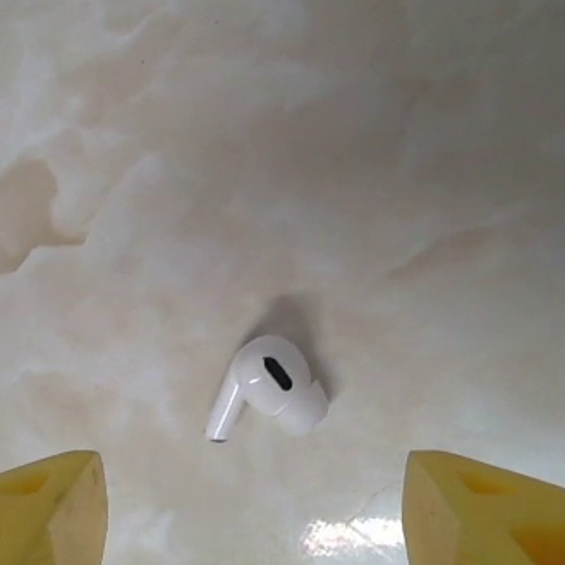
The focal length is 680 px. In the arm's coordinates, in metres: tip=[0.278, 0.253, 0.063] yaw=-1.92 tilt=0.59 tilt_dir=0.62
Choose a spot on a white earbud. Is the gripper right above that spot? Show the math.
White earbud: pixel (268, 376)
Spot straight below the gripper: (379, 368)
Error right in the picture: about -0.023 m
Error up in the picture: about -0.004 m
Picture right, in the arm's axes = (cos(yaw), sin(yaw)) = (cos(-1.92), sin(-1.92)) = (-0.342, -0.940)
Picture up, in the arm's axes = (-sin(yaw), cos(yaw)) = (0.940, -0.342)
Move = error right * picture right + error up * picture up = -0.023 * (-0.342, -0.940) + (-0.004) * (0.940, -0.342) = (0.004, 0.023) m
New position = tip + move = (0.278, 0.253) + (0.004, 0.023) = (0.282, 0.276) m
Distance to move = sqrt(0.004^2 + 0.023^2) = 0.023 m
Lined up (within 0.02 m)? 0.023 >= 0.02, so no
